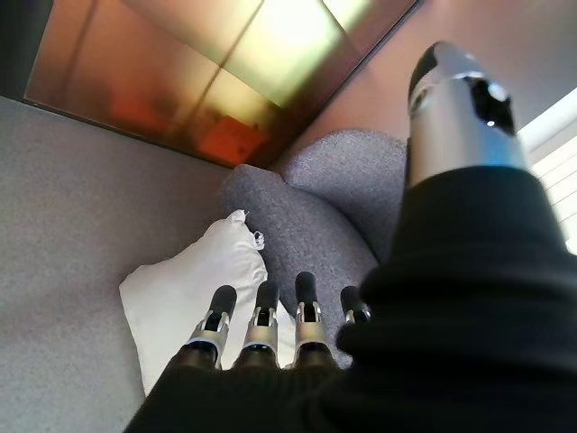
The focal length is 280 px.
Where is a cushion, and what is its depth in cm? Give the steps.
Pixel: (167, 295)
Endpoints: (128, 322), (266, 278)
Span in pixels = √((266 - 128)² + (322 - 278)²) = 145 px
Physical span ≈ 35.0 cm
Distance = focal length × physical span / span in pixels = 280 × 35.0 / 145 = 67.6 cm
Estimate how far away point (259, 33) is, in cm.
112.9
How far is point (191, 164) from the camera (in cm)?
134.9
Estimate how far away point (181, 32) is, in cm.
100.2
